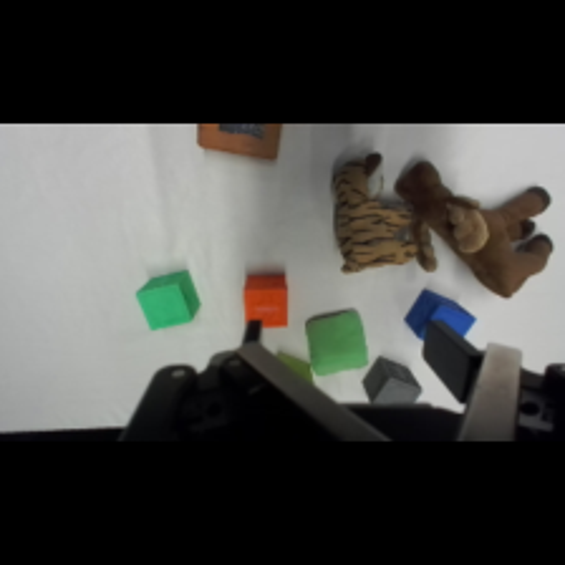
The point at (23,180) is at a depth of 37.8 cm.
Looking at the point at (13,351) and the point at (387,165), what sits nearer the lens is the point at (387,165).
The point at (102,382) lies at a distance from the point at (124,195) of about 29.9 cm.
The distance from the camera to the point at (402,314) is 45.3 cm.
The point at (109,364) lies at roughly 47.3 cm from the camera.
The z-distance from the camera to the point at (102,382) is 48.5 cm.
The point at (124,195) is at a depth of 38.7 cm.
